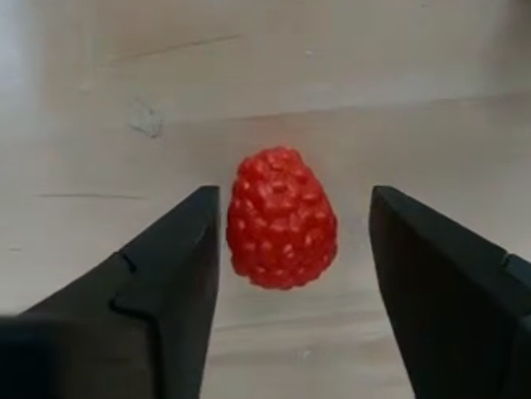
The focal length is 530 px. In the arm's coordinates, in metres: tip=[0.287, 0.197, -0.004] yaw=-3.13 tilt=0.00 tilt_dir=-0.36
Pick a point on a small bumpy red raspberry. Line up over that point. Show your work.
Small bumpy red raspberry: at (280, 233)
Where the gripper would land: (304, 214)
Gap right in the image ≈ -0.006 m
Gap up in the image ≈ 0.002 m
Image right, in the arm's axes = (cos(yaw), sin(yaw)) = (cos(-3.13), sin(-3.13)) = (-1.000, -0.012)
Image up, in the arm's axes = (-sin(yaw), cos(yaw)) = (0.012, -1.000)
Move = gap right * image right + gap up * image up = -0.006 * (-1.000, -0.012) + 0.002 * (0.012, -1.000) = (0.006, -0.002) m
Goal = tip + move = (0.287, 0.197) + (0.006, -0.002) = (0.293, 0.195) m
Length of the move = sqrt(0.006^2 + (-0.002)^2) = 0.006 m
Lined up to begin with (within 0.02 m)? 0.006 < 0.02, so yes
